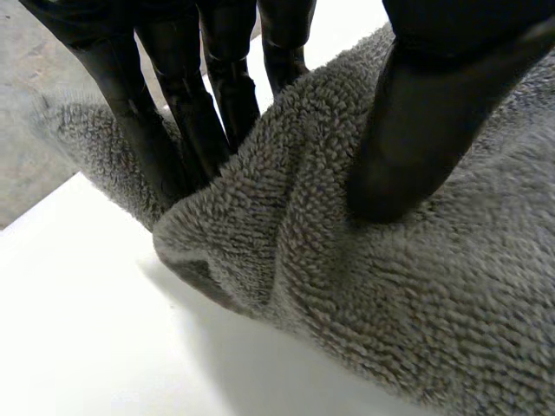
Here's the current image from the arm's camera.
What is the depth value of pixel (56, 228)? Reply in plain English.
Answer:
It's 357 mm away.
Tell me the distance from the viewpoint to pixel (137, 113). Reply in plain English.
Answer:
The depth is 116 mm.
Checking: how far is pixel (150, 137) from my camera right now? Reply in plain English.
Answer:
About 120 mm from the camera.
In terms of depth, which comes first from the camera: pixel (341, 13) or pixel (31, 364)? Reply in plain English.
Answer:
Pixel (31, 364), by the look of it.
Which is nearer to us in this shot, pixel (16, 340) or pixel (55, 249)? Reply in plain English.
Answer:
Pixel (16, 340) sits closer.
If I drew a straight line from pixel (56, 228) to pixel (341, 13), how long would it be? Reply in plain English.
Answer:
Straight line: 442 mm.
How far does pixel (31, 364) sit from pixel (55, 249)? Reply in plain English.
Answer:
Around 138 mm, point to point.
